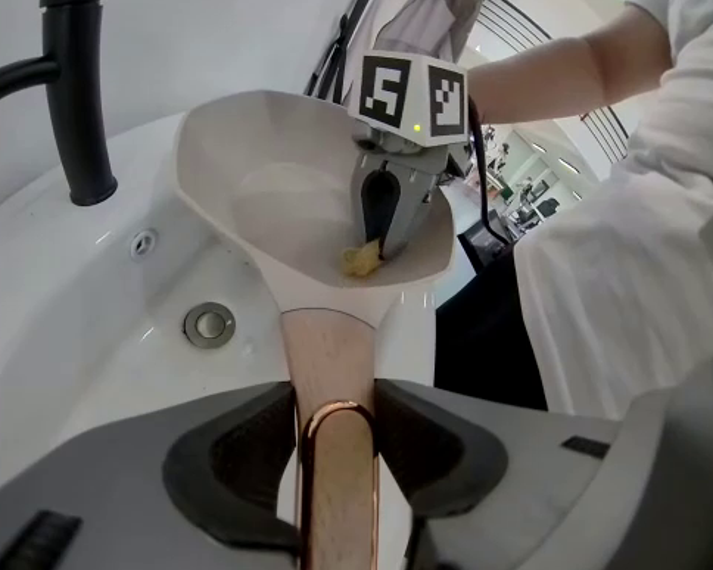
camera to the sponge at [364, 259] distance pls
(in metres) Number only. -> 0.233
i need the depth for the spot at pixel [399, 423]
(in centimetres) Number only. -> 7.4
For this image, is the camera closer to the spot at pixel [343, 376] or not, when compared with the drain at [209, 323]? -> yes
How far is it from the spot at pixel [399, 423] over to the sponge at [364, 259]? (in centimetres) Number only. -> 17.7
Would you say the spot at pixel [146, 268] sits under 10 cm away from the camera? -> no
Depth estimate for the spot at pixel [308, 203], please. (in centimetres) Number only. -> 27.8
